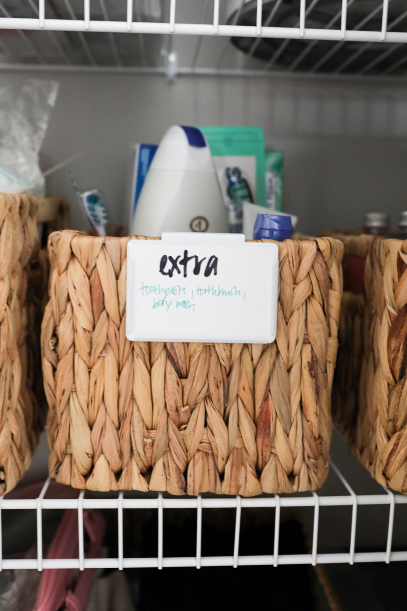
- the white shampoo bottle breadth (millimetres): 83
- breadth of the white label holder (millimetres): 102
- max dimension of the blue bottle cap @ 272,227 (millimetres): 28
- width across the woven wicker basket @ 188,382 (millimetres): 181
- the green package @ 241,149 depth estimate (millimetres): 770
